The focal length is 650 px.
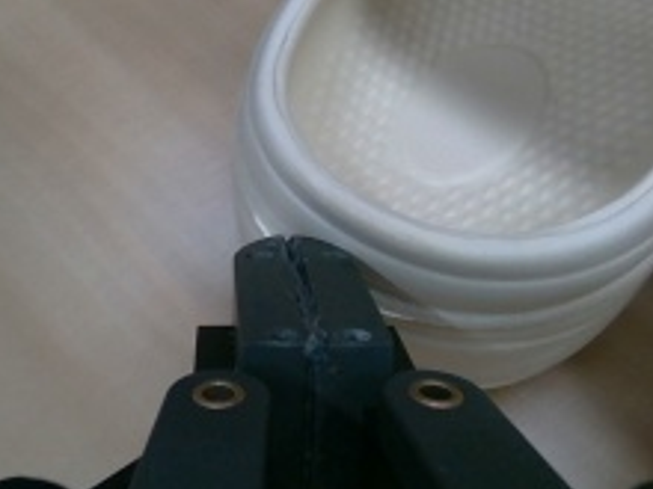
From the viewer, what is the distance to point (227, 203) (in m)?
0.17

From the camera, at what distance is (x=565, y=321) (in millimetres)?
110

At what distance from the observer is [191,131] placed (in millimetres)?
183

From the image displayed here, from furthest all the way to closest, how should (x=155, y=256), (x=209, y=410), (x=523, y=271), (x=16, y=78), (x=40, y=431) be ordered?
(x=16, y=78) > (x=155, y=256) > (x=40, y=431) > (x=523, y=271) > (x=209, y=410)

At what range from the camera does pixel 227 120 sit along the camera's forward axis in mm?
185

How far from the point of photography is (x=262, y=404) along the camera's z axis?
70 millimetres

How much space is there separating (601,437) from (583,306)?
5.1 centimetres

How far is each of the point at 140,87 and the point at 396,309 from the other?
122 millimetres

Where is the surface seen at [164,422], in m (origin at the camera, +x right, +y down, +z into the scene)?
(-0.017, 0.019, 0.066)

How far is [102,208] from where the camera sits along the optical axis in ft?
0.56

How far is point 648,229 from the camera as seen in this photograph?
0.10 metres

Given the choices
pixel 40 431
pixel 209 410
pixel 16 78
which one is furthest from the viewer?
pixel 16 78

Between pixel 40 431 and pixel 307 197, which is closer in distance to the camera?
pixel 307 197

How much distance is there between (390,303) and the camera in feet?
0.35

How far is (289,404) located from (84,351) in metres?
0.09

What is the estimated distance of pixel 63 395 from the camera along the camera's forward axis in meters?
0.14

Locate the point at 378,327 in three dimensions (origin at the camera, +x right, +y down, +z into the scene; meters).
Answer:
(0.006, 0.010, 0.082)

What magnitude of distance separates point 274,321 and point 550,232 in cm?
4.2

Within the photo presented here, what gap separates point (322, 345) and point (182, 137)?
0.12 meters

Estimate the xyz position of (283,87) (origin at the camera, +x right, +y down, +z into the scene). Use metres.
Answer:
(-0.008, -0.028, 0.115)

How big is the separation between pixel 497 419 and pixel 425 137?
2.97 inches

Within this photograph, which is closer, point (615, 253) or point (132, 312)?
point (615, 253)

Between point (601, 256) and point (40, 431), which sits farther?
point (40, 431)
